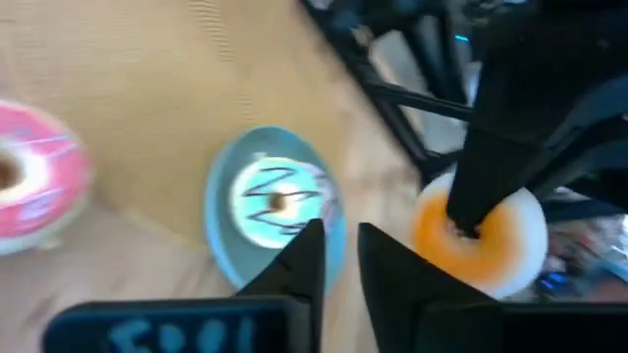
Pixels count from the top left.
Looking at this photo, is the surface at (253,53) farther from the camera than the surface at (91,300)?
yes
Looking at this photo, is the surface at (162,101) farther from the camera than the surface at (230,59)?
no
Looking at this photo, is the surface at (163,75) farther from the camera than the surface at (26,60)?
yes
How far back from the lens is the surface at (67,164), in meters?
0.202 meters
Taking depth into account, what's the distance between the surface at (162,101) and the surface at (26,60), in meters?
0.095 meters
